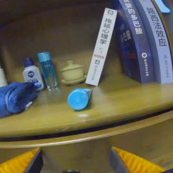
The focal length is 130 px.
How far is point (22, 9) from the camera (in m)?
0.33
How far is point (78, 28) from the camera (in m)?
0.42
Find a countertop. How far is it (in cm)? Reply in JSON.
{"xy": [130, 102], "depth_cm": 18.7}
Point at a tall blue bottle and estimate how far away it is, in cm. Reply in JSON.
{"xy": [49, 70], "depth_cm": 40.1}
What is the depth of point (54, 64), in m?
0.47
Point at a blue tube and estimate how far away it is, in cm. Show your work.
Location: (79, 98)
Edges: (67, 98), (89, 99)
Apparent span = √((89 - 67)² + (99 - 98)²) = 22 px
True span ≈ 3.2 cm
Depth = focal length × true span / apparent span = 130 × 3.2 / 22 = 18.9 cm
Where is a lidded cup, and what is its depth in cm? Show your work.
Location: (73, 71)
Edges: (60, 74), (83, 71)
Apparent span = √((83 - 60)² + (74 - 71)²) = 23 px
True span ≈ 7.1 cm
Depth = focal length × true span / apparent span = 130 × 7.1 / 23 = 40.1 cm
